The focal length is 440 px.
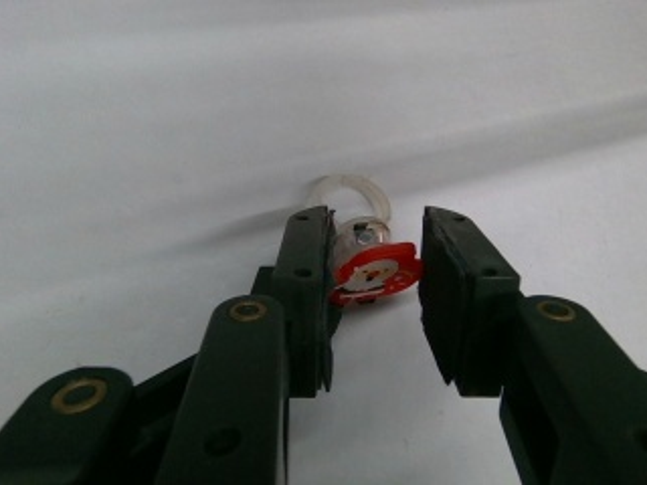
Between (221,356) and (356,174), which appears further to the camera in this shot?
(356,174)

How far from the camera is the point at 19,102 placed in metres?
0.102

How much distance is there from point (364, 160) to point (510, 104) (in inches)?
2.28

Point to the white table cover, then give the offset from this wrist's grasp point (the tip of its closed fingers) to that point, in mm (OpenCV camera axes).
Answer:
(120, 122), offset (-64, -36, -6)

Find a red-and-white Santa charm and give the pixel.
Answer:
(375, 273)

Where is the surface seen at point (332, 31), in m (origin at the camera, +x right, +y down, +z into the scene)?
(0.003, -0.062, 0.129)

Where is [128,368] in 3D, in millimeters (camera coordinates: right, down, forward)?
(-42, 27, 96)

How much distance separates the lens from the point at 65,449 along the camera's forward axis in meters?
0.046

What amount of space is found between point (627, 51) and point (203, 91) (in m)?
0.160

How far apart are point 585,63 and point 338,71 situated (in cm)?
9.7

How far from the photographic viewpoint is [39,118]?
0.336 ft

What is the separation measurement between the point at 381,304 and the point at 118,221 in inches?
2.59

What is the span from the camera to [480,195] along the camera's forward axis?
0.425 ft

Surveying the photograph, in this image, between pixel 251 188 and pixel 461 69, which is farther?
pixel 461 69

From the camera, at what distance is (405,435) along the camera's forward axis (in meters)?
0.107

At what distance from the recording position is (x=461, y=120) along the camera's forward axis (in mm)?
134

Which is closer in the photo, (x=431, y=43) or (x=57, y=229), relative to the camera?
(x=57, y=229)

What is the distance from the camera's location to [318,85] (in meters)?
0.124

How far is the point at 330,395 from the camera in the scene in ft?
0.346
